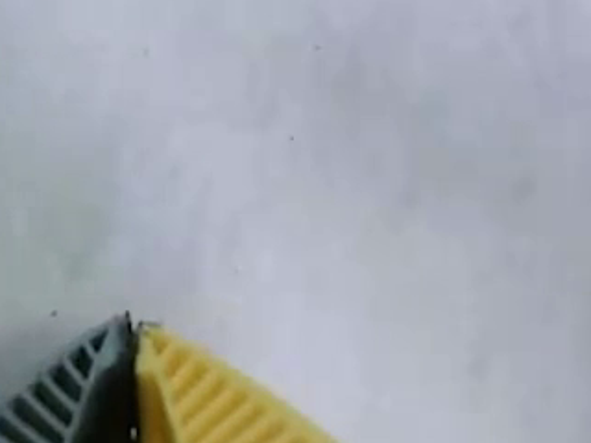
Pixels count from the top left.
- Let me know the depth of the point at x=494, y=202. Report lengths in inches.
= 6.0
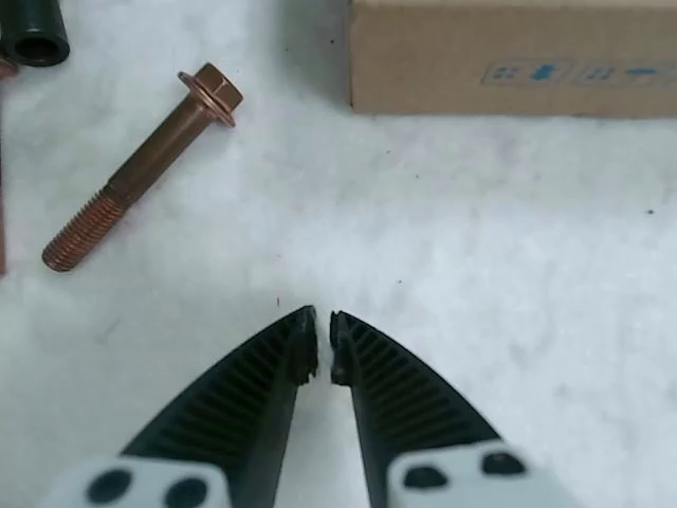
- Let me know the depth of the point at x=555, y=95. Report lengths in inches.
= 4.8
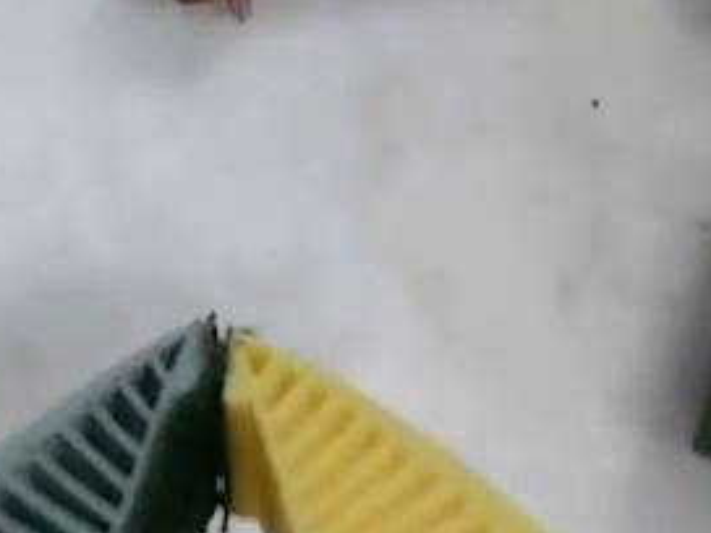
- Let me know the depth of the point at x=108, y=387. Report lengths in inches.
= 4.6
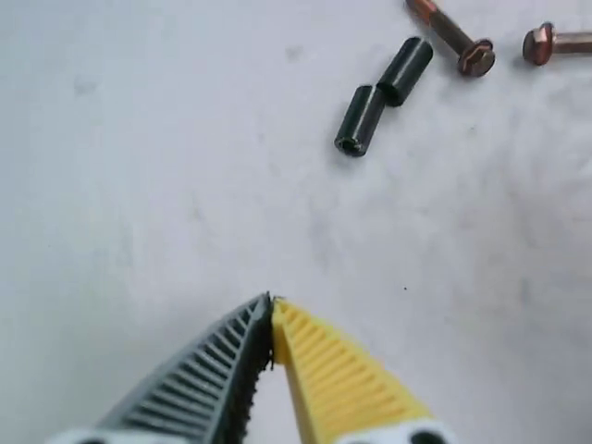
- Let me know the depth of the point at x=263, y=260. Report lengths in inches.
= 8.3
